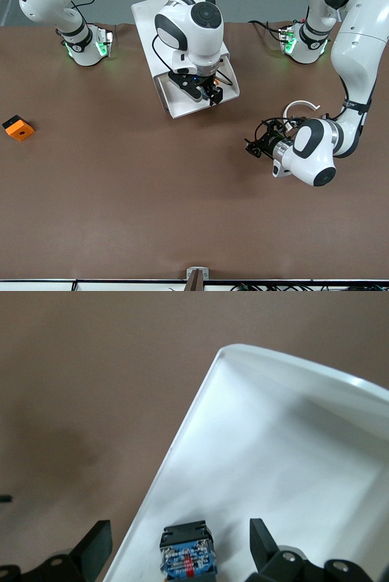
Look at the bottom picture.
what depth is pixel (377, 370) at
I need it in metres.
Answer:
0.382 metres
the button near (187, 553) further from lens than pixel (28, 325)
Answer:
no
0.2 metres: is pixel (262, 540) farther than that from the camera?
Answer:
no
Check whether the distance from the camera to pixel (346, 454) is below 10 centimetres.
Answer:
no
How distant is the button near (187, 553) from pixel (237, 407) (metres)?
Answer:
0.116 metres
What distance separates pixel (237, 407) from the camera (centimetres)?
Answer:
18.5 centimetres
